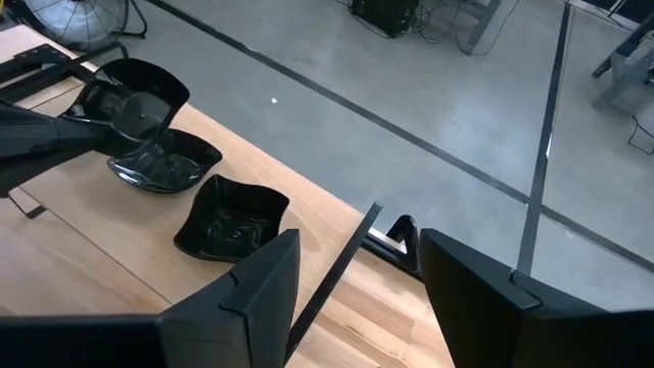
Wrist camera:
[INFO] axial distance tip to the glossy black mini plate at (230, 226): 21 cm.
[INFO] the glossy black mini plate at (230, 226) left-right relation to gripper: Left.
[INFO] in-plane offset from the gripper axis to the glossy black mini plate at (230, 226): 12 cm left, then 11 cm down.
